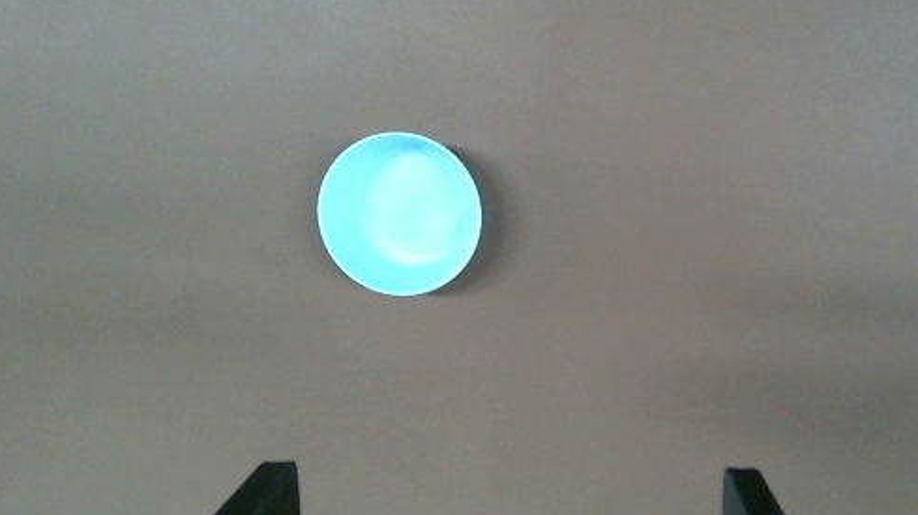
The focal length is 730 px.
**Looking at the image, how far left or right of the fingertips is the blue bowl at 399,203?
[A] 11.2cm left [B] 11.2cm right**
A

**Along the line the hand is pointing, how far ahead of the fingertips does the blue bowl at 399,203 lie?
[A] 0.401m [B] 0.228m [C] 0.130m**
A

